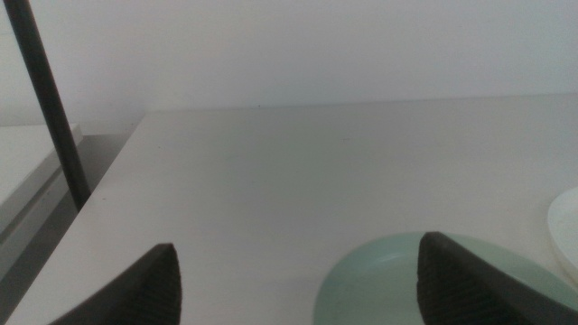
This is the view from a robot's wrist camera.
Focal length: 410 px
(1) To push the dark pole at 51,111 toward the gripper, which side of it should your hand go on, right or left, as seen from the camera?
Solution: left
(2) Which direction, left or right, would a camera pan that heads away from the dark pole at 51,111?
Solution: right
